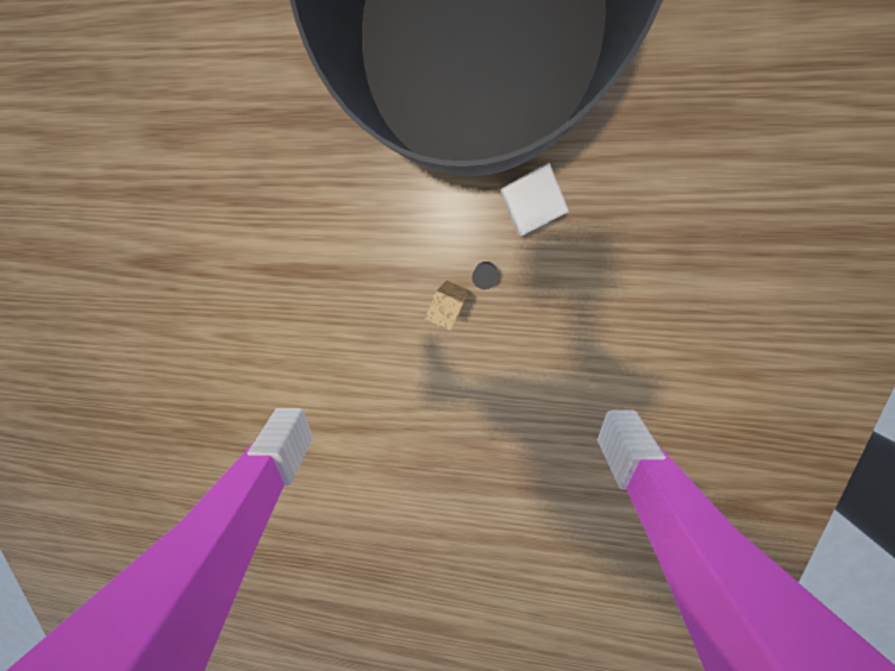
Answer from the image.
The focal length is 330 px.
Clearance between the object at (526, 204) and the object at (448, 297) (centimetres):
5 cm
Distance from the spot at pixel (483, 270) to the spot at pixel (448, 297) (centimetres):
3 cm
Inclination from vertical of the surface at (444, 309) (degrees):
90°
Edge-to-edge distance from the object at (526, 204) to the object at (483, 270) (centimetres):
3 cm
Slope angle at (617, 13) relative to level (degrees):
83°
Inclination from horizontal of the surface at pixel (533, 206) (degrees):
0°
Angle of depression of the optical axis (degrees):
71°
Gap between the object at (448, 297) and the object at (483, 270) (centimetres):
1 cm
